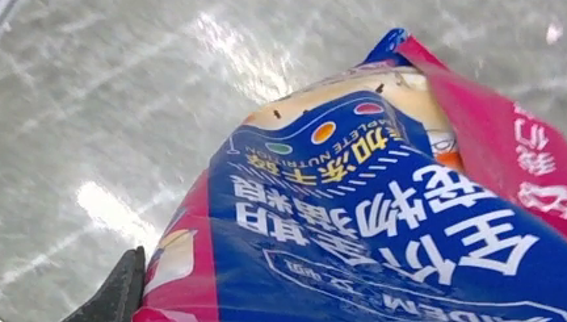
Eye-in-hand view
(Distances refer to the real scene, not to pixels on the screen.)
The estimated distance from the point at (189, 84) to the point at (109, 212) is 0.119m.
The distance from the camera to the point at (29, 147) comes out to 0.432m.
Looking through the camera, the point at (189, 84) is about 0.430m away.
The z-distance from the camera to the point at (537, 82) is 0.433m.
